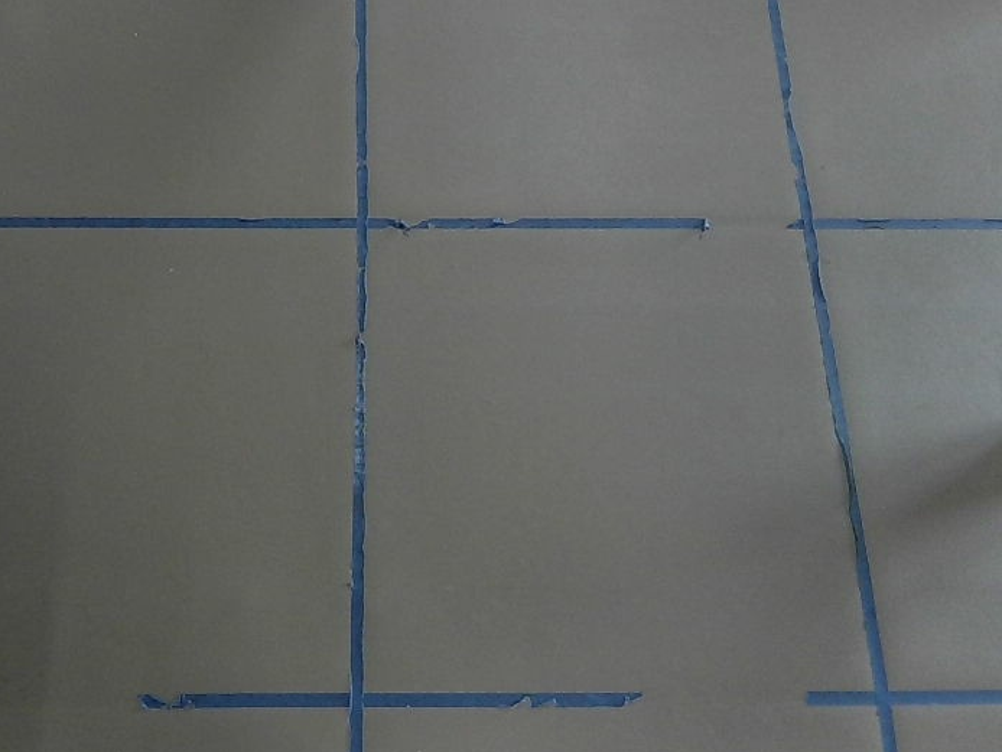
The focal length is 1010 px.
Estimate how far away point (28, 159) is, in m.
0.920
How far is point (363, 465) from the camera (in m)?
0.820
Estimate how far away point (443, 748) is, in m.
0.742
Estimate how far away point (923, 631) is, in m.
0.778
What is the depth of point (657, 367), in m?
0.854
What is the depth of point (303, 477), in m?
0.819
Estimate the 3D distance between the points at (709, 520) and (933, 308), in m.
0.281
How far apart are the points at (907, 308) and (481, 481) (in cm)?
40.2
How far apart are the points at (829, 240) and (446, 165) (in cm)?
34.6
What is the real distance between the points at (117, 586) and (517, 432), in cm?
34.1
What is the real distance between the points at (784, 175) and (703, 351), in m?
0.195
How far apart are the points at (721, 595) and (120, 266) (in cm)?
56.9
